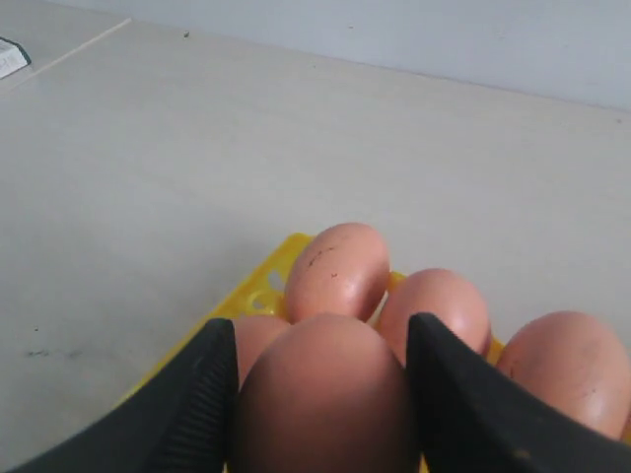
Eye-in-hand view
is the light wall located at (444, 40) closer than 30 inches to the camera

yes

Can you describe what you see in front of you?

I see several brown eggs gathered on a yellow holder with holes in it, resting on a pale grey surface. My dark gripper fingers reach in from the bottom of the view, with one egg between them. Behind the surface is a plain, light-coloured background.

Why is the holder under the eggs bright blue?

The holder isn't blue; it is yellow.

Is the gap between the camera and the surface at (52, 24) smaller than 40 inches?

yes

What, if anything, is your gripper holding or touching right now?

It appears to be holding a brown egg between its two fingers.

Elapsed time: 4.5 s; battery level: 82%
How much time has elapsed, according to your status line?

The elapsed time is 4.5 s.

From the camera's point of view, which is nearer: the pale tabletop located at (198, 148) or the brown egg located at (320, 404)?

the brown egg

